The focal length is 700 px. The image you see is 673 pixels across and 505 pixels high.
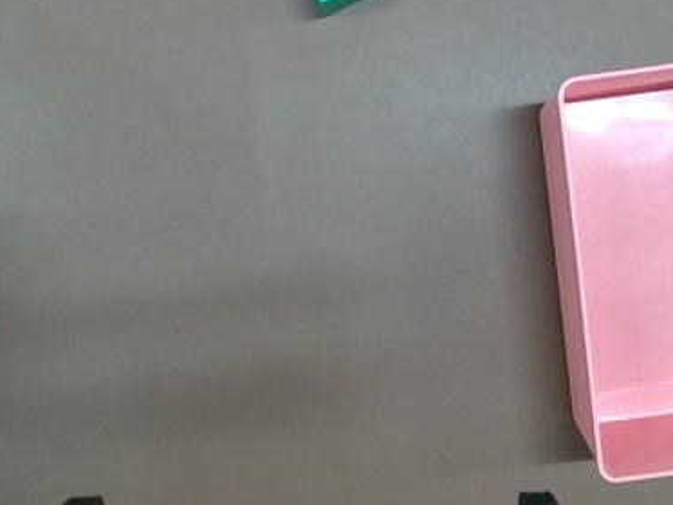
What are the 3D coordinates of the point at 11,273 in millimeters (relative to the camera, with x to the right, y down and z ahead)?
(-301, 19, 655)

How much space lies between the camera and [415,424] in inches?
25.68

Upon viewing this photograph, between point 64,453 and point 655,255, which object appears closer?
point 655,255

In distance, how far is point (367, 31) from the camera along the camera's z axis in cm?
61.5

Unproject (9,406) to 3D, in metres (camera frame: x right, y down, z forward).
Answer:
(-0.309, 0.146, 0.670)

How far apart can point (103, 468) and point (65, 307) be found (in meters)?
0.158

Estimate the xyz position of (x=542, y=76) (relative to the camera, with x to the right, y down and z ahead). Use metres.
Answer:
(0.182, -0.156, 0.611)

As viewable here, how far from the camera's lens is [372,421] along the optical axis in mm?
654

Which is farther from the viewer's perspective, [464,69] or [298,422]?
[298,422]

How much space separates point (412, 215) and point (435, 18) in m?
0.174

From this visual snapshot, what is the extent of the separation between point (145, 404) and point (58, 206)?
0.201m

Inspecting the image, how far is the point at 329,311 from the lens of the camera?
2.114 feet

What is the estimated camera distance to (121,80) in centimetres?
63.1

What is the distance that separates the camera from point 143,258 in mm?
648

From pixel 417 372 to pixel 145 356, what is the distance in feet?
0.834

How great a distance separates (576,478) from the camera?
2.132ft

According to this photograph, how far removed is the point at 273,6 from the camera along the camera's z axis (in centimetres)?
61.7

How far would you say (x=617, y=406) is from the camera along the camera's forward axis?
0.640 m

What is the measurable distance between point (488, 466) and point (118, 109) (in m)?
0.474

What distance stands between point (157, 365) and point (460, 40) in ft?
1.329
